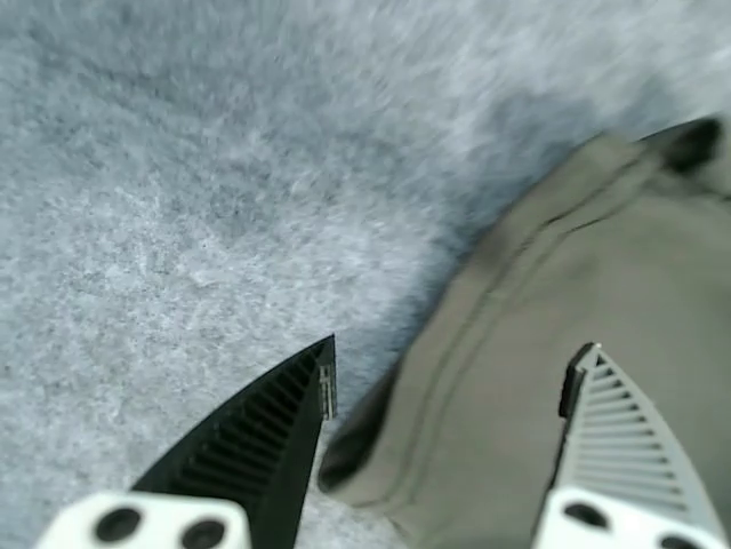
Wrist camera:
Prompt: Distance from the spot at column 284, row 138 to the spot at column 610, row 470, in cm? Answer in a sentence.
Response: The vector from the spot at column 610, row 470 to the spot at column 284, row 138 has a length of 10.3 cm.

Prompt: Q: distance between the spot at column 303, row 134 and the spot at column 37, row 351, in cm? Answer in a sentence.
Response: The 3D distance between the spot at column 303, row 134 and the spot at column 37, row 351 comes to 9.6 cm.

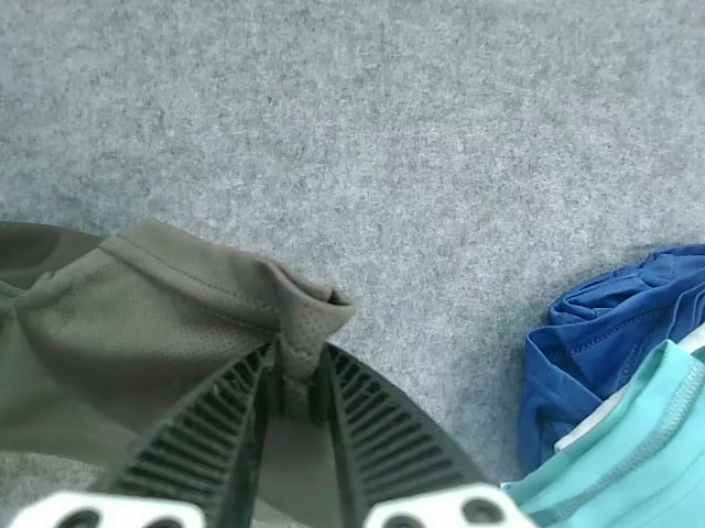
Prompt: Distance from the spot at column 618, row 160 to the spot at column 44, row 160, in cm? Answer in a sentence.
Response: The vector from the spot at column 44, row 160 to the spot at column 618, row 160 has a length of 31.4 cm.

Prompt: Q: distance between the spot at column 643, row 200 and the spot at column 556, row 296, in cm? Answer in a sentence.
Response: The 3D distance between the spot at column 643, row 200 and the spot at column 556, row 296 comes to 7.9 cm.

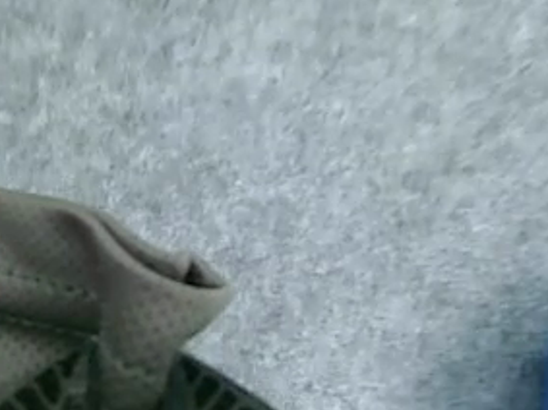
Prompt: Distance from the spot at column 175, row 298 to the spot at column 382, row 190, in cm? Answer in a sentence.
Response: The vector from the spot at column 382, row 190 to the spot at column 175, row 298 has a length of 14.9 cm.

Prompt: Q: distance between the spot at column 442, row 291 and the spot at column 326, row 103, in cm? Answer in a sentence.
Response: The 3D distance between the spot at column 442, row 291 and the spot at column 326, row 103 comes to 6.7 cm.

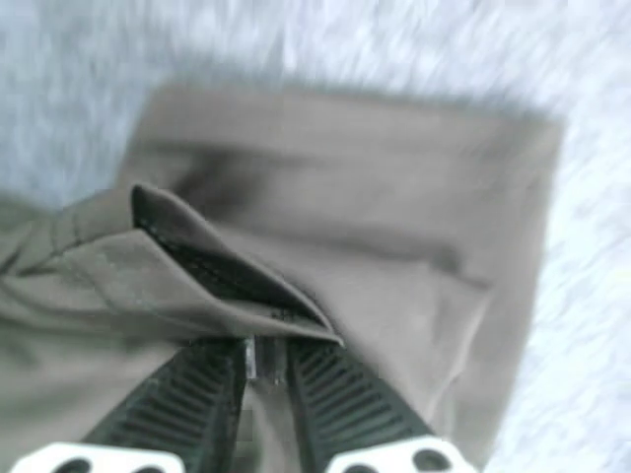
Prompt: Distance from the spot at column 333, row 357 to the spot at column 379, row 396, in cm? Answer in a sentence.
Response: The vector from the spot at column 379, row 396 to the spot at column 333, row 357 has a length of 1.6 cm.

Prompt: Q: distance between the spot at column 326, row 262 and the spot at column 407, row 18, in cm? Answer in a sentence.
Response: The 3D distance between the spot at column 326, row 262 and the spot at column 407, row 18 comes to 7.3 cm.

